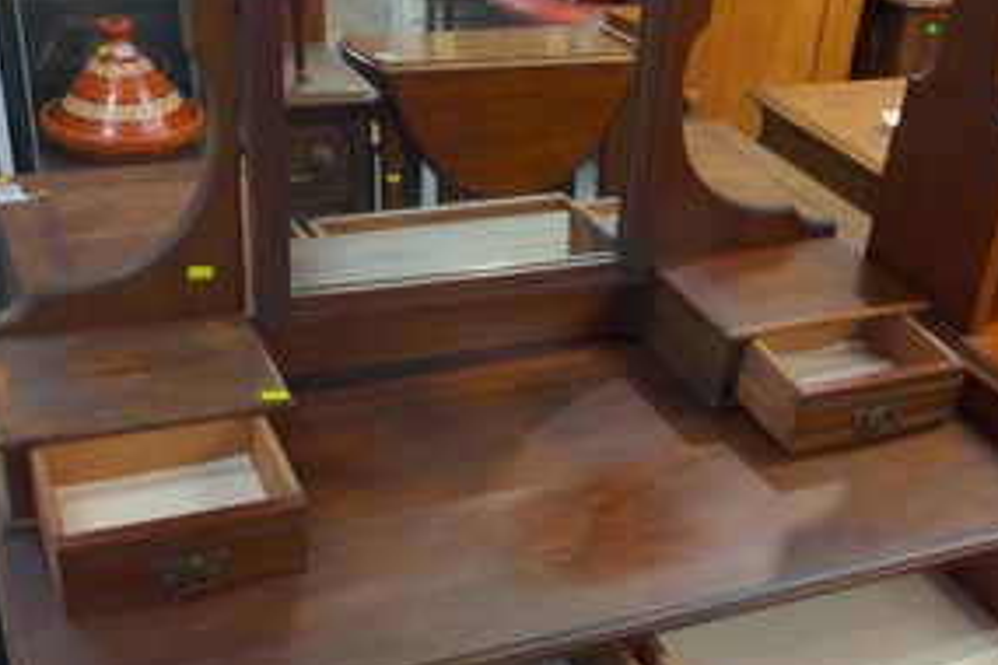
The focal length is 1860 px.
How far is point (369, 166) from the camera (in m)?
2.503
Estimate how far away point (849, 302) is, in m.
2.592
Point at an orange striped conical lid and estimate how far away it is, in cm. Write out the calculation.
Pixel: (120, 103)
Opposite edges: (54, 99), (201, 113)
Apparent size = √((201 − 54)² + (113 − 99)²) = 148 px
Physical size ≈ 22.4 cm
Distance = focal length × physical size ÷ apparent size = 1860 × 22.4 ÷ 148 = 281.5 cm
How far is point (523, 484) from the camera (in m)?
2.380
